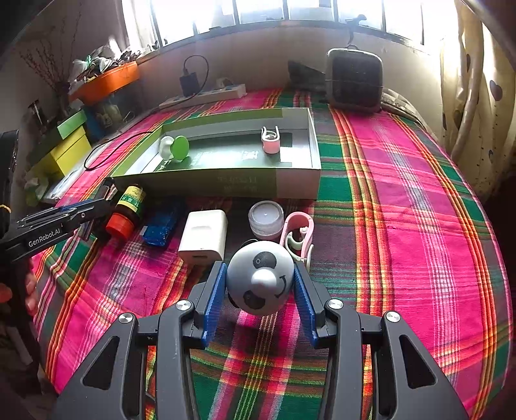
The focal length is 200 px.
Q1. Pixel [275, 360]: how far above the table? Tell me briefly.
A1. Its height is 0.0 inches.

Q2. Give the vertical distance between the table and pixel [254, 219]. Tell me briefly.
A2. Its height is 0.6 inches.

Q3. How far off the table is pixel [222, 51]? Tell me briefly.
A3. It's 5.4 inches up.

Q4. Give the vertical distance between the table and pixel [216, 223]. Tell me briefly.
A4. Its height is 0.7 inches.

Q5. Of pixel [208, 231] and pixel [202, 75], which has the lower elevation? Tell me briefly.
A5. It's pixel [208, 231].

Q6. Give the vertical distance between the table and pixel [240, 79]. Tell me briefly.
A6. Its height is 1.3 inches.

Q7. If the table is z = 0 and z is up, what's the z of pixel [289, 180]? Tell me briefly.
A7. It's 0.9 inches up.

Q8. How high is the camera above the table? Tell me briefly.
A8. It's 5.1 inches up.

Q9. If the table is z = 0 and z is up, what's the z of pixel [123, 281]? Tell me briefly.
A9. Its height is 0.0 inches.

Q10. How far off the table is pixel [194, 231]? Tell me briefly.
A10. It's 0.7 inches up.

